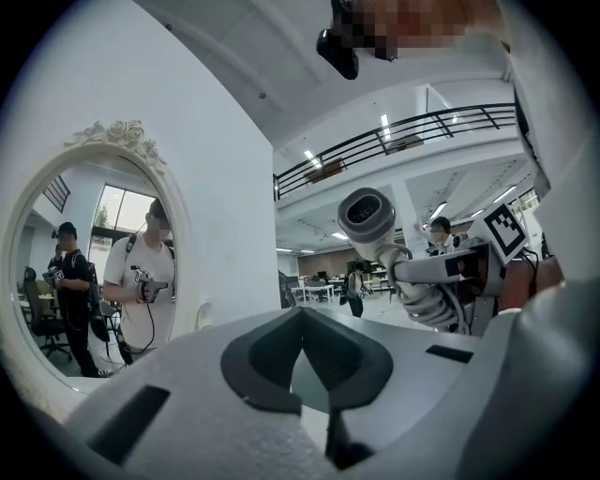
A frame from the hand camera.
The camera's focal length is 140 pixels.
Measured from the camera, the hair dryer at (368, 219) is 0.15 metres away.
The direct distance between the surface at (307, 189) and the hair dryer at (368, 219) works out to 2.83 metres.
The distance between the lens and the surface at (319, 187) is 2.65 metres.
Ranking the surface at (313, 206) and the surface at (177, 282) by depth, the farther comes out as the surface at (313, 206).
